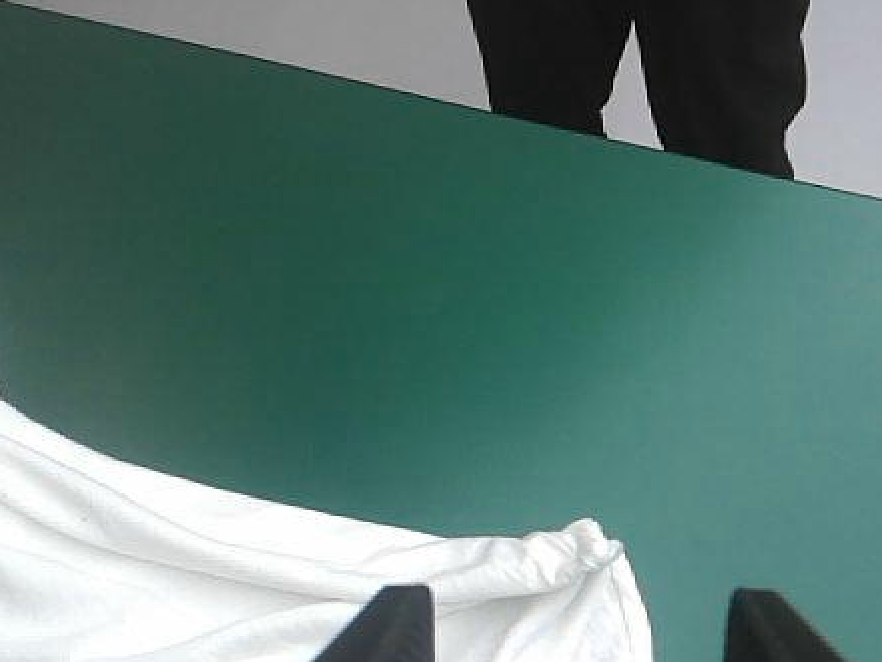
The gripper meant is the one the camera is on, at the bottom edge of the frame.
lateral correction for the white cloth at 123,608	Left.
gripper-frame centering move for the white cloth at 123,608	Left 21 cm; down 19 cm.
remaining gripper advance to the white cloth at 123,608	31 cm.
